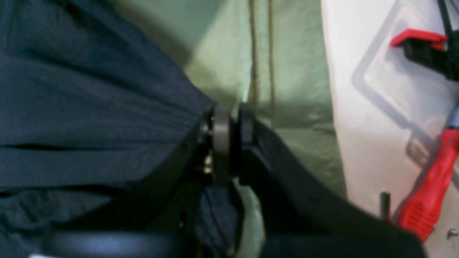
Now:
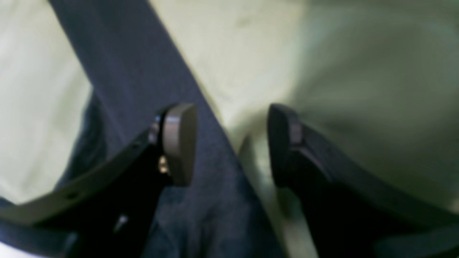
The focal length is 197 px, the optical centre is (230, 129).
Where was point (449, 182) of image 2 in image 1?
out of view
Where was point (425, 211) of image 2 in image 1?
on the gripper
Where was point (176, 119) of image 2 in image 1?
moved
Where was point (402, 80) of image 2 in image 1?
out of view
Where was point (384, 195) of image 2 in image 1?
on the gripper
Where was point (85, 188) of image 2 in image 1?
on the gripper
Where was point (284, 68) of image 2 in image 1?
out of view
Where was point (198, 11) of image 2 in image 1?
out of view
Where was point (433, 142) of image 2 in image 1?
out of view
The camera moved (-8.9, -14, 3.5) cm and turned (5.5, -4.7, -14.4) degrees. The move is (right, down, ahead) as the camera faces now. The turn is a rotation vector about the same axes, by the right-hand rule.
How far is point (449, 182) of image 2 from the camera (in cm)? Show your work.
Match in image 1: out of view, so can't triangulate
Depth by eye: about 12.4 cm
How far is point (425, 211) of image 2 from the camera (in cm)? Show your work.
Match in image 1: it moves with the camera, so can't triangulate
Depth by eye: about 4.7 cm
